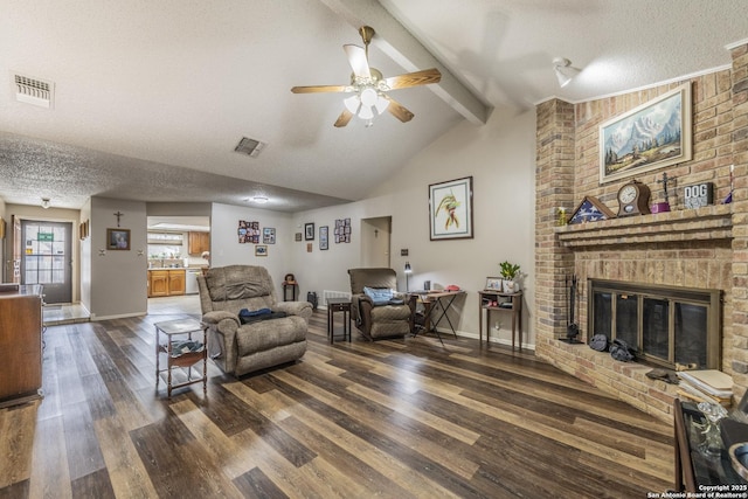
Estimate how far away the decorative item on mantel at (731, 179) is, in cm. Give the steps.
Endpoints: (734, 165), (726, 204)
Real size ≈ 26.2 cm
Apparent size = √((734 − 726)² + (204 − 165)²) = 40 px
Focal length ≈ 310 px
Distance from the camera = focal length × real size / apparent size = 310 × 26.2 / 40 = 203.1 cm
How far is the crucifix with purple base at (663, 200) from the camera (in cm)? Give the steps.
Endpoints: (665, 171), (657, 213)
Real size ≈ 34.0 cm
Apparent size = √((665 − 657)² + (213 − 171)²) = 43 px
Distance from the camera = focal length × real size / apparent size = 310 × 34.0 / 43 = 245.1 cm
